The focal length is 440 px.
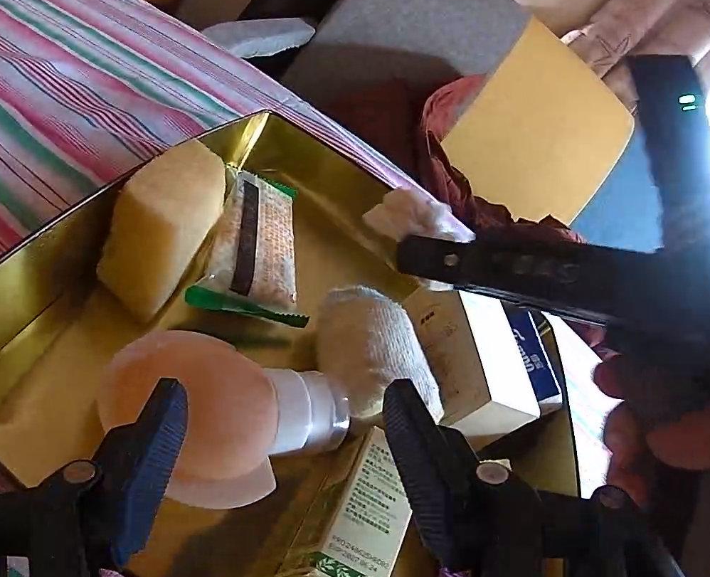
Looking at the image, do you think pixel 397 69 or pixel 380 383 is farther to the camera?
pixel 397 69

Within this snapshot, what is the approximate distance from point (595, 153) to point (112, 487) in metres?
1.130

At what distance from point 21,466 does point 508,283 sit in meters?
0.175

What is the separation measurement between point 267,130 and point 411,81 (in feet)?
2.378

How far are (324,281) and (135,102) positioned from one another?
0.201 meters

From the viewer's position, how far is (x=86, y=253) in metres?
0.157

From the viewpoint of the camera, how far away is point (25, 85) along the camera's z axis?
0.719 feet

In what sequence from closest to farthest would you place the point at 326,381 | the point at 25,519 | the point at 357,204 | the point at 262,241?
the point at 25,519 → the point at 326,381 → the point at 262,241 → the point at 357,204

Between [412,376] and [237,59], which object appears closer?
[412,376]

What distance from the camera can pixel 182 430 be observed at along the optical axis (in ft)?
0.351

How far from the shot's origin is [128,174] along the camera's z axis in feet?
0.512

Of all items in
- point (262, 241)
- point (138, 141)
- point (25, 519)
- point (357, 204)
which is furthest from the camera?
point (357, 204)

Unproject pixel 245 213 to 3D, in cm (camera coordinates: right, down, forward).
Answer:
(-5.7, -3.9, 22.2)

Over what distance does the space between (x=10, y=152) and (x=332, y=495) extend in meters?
0.246

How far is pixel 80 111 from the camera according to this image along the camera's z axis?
240mm

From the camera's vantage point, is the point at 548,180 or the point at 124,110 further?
the point at 548,180

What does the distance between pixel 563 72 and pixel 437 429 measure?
1.056m

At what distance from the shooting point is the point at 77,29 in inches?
11.94

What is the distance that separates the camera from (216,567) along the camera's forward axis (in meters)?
0.133

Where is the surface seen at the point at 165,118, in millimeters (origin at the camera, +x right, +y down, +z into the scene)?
(-141, -130, 292)

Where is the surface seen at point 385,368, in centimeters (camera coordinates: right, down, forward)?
(1.3, 3.4, 18.1)

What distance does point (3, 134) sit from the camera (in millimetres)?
186

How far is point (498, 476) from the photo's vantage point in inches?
3.10
